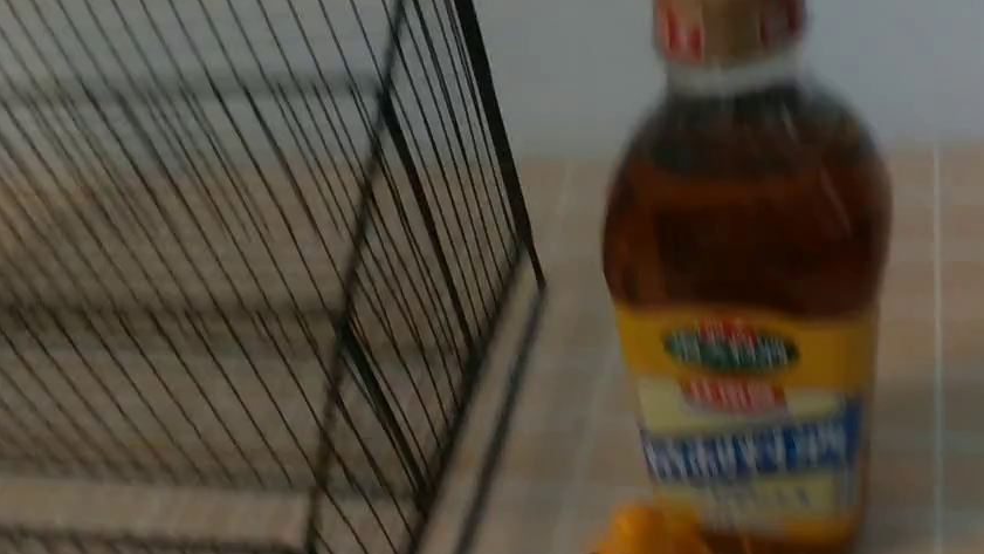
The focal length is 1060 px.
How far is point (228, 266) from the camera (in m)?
0.61
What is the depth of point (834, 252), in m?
0.27
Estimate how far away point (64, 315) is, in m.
0.61
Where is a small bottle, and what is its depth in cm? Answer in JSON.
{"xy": [748, 218], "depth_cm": 26.8}
